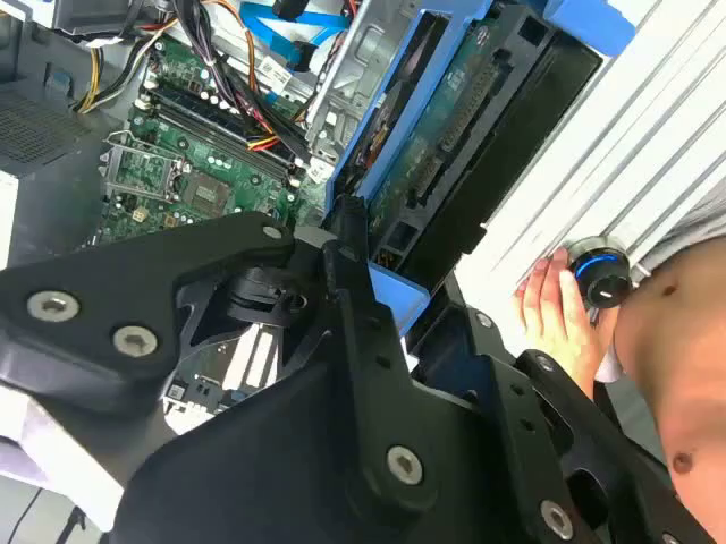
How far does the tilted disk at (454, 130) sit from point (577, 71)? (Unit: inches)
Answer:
About 1.1 inches apart.
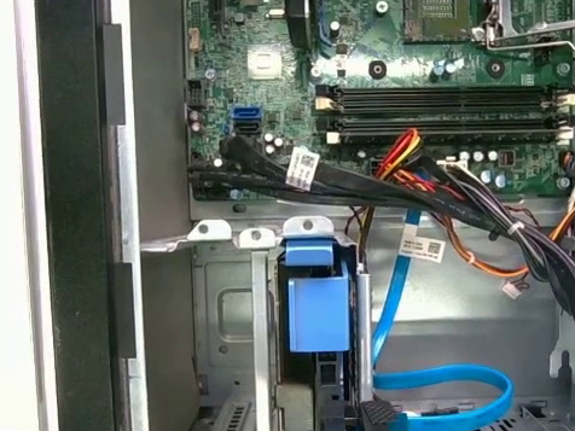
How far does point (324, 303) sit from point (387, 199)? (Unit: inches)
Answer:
About 3.5 inches apart.
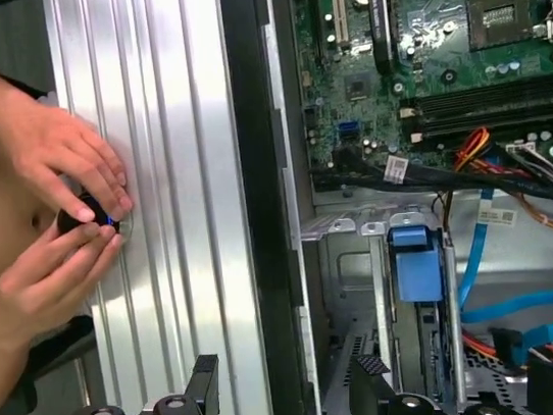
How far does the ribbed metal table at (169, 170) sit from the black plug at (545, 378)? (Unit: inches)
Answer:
About 14.2 inches apart.
